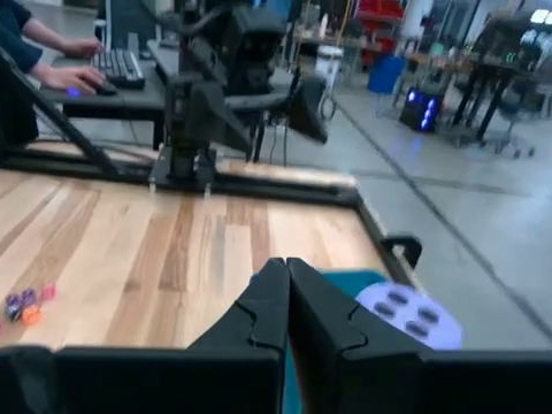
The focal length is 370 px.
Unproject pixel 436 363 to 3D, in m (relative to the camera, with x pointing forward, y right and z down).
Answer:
(0.036, 0.015, 0.015)

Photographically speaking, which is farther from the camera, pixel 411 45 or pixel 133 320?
pixel 411 45

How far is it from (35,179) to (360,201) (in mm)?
644

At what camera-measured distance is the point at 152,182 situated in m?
0.708

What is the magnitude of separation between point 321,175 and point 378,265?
0.315 meters

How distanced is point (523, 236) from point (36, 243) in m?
3.046

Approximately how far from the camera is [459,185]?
11.026 feet

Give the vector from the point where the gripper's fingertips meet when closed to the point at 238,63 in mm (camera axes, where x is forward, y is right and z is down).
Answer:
(270, -41, -165)

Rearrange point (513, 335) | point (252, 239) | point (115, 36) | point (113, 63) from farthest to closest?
point (115, 36) → point (513, 335) → point (113, 63) → point (252, 239)

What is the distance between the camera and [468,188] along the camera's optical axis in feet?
11.049

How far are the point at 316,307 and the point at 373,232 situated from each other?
0.667 meters

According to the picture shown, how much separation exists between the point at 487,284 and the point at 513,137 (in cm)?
384.1

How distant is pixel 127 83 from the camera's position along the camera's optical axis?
40.91 inches

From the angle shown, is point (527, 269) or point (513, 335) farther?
point (527, 269)

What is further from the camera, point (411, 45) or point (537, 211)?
point (411, 45)

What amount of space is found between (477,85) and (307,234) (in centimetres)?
451.5

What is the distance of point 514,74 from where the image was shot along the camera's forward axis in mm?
4046

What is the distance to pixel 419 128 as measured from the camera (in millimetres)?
4613

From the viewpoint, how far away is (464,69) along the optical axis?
4.327 meters

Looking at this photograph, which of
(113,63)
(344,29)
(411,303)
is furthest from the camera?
(344,29)

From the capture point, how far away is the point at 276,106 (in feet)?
1.372

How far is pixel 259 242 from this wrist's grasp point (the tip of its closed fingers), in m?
0.527

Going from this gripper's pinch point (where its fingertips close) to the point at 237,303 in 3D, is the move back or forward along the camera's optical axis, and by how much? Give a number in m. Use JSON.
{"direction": "back", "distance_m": 0.035}

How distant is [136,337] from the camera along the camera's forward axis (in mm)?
419

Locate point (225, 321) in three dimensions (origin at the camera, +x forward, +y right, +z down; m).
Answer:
(0.066, -0.009, 0.020)

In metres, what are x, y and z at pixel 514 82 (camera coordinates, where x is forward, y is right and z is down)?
(4.153, 2.542, -1.333)

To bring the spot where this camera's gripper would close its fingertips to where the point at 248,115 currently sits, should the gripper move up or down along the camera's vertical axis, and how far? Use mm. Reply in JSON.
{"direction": "up", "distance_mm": 119}
